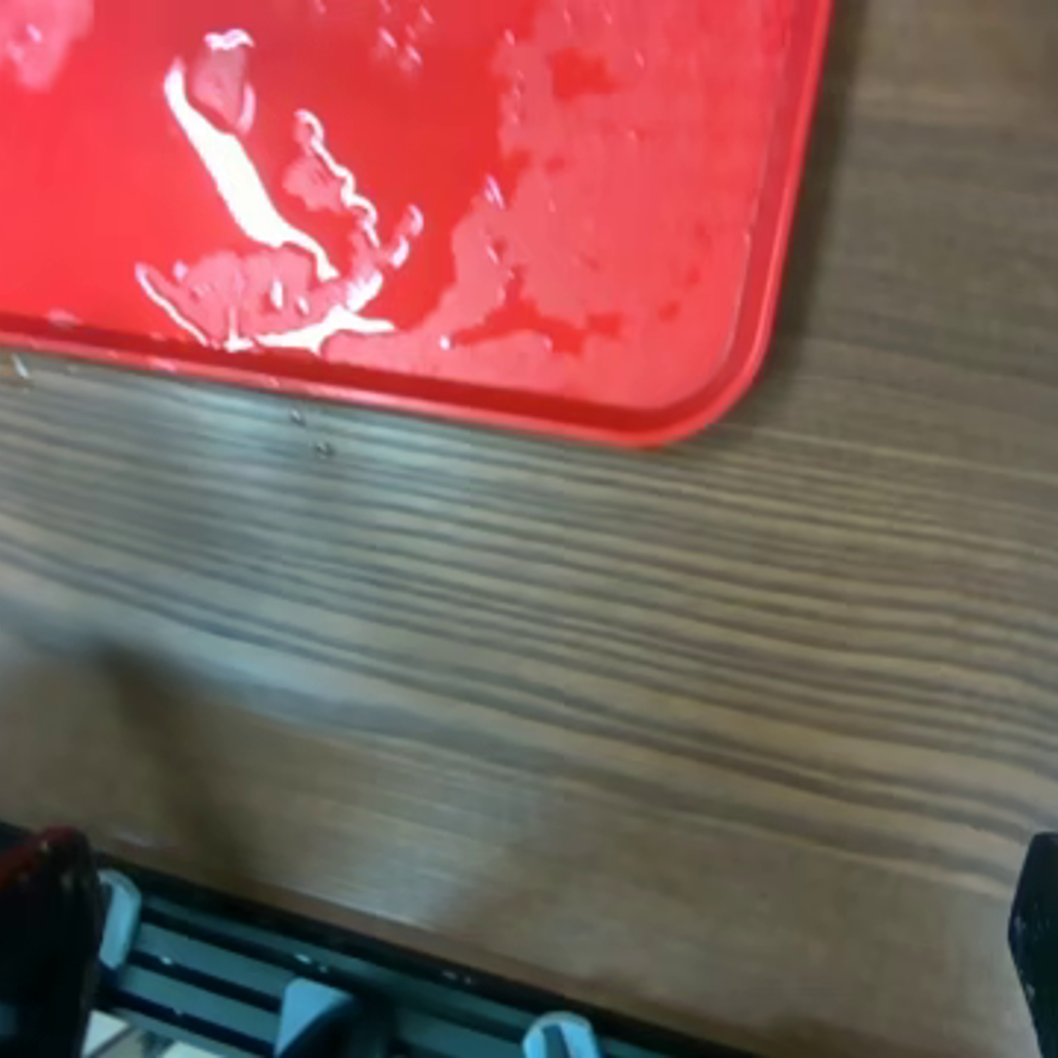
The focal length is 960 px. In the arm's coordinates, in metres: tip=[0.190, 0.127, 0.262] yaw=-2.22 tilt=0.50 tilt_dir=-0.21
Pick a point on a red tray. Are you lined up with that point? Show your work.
Red tray: pixel (398, 204)
Spot straight below the gripper: (721, 633)
Gap right in the picture ≈ -0.130 m
Gap up in the picture ≈ 0.170 m
Picture right, in the arm's axes = (cos(yaw), sin(yaw)) = (cos(-2.22), sin(-2.22)) = (-0.605, -0.797)
Picture up, in the arm's axes = (-sin(yaw), cos(yaw)) = (0.797, -0.605)
Move = gap right × picture right + gap up × picture up = -0.130 × (-0.605, -0.797) + 0.170 × (0.797, -0.605) = (0.214, 0.001) m
Target = tip + move = (0.190, 0.127) + (0.214, 0.001) = (0.404, 0.128) m
Length of the move = √(0.214² + 0.001²) = 0.214 m
Lined up (within 0.02 m)? 0.214 ≥ 0.02, so no
